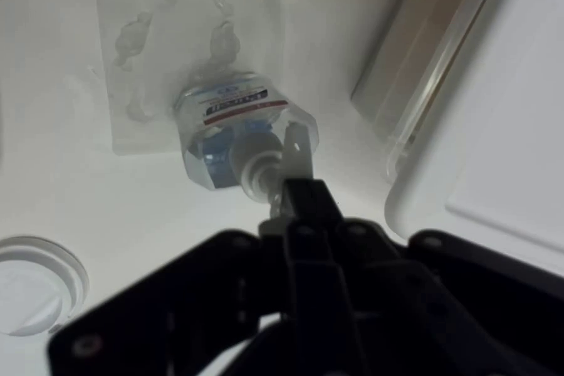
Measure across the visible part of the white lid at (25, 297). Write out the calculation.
True size ≈ 8.1 cm
Opposite edges: (25, 237), (25, 336)
Size in pixels = 336 - 237 = 99 px
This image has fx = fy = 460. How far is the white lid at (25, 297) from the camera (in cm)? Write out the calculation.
Depth = focal length * true size / size in pixels = 460 * 8.1 / 99 = 37.6 cm
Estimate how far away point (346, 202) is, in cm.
38.0
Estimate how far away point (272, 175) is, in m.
0.188
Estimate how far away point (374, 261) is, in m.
0.109
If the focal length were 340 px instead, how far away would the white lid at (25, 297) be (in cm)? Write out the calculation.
Depth = focal length * true size / size in pixels = 340 * 8.1 / 99 = 27.8 cm
